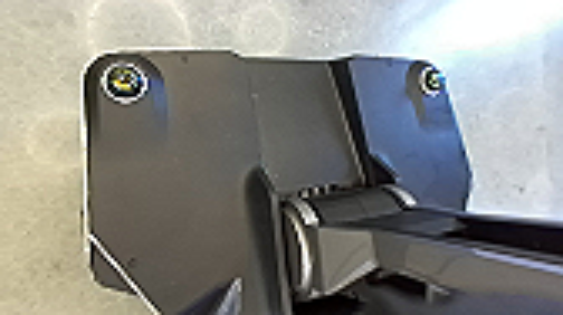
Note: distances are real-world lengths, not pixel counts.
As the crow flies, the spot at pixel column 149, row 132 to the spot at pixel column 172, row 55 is 12.0 centimetres.
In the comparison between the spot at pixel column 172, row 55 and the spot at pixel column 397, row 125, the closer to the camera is the spot at pixel column 172, row 55.
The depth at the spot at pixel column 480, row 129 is 106.9 centimetres.
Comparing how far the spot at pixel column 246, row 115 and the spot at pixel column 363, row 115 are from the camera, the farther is the spot at pixel column 363, row 115.
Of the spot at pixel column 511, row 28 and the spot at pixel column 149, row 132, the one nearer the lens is the spot at pixel column 149, row 132.
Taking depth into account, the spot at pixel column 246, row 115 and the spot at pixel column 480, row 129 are 97.4 centimetres apart.
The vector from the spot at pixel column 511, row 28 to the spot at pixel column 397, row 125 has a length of 101.6 centimetres.
